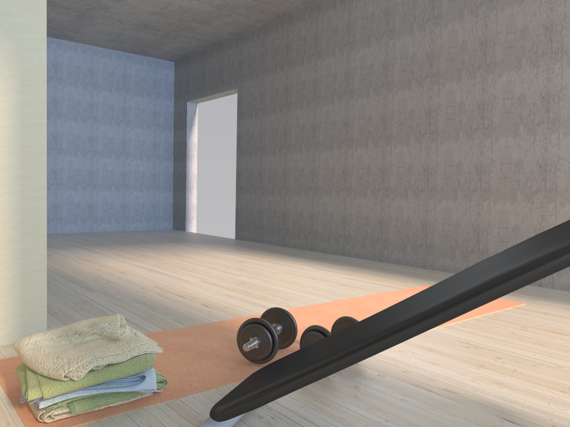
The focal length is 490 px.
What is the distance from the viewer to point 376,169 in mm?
4834

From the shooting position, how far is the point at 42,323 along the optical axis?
2.15 metres

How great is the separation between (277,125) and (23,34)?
4.12 meters

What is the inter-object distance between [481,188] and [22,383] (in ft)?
11.6

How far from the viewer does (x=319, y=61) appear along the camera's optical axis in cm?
544

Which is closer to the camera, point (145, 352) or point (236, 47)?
point (145, 352)

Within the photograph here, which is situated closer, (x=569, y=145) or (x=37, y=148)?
(x=37, y=148)

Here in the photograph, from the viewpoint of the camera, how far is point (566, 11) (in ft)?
11.4

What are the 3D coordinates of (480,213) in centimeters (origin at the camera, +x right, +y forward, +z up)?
(158, 399, 0)

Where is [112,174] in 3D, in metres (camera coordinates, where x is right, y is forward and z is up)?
(-2.64, 7.58, 0.59)

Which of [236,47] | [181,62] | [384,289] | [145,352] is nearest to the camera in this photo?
[145,352]

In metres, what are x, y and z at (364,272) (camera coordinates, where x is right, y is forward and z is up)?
(0.66, 4.13, -0.50)

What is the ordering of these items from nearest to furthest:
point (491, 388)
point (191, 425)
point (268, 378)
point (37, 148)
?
point (268, 378) → point (191, 425) → point (491, 388) → point (37, 148)

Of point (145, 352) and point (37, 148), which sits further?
point (37, 148)

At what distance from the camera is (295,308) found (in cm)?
280

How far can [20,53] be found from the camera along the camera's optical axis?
2042 millimetres

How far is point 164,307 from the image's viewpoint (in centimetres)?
277

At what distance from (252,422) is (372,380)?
523 mm

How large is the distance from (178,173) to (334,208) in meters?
3.65

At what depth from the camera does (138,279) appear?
11.9 ft

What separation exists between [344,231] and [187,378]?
3.60 metres

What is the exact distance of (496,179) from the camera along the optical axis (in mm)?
3889

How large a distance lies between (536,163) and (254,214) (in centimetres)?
361
